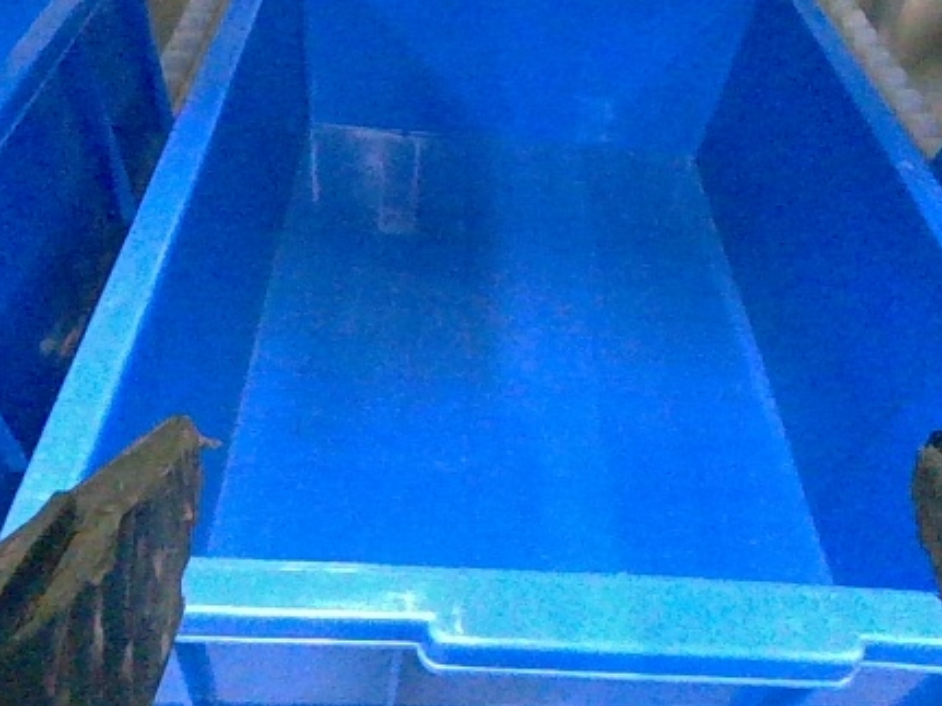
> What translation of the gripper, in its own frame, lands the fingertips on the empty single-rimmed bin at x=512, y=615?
2 millimeters to the right, 116 millimeters down, 66 millimeters forward
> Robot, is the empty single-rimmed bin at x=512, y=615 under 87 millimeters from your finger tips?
no
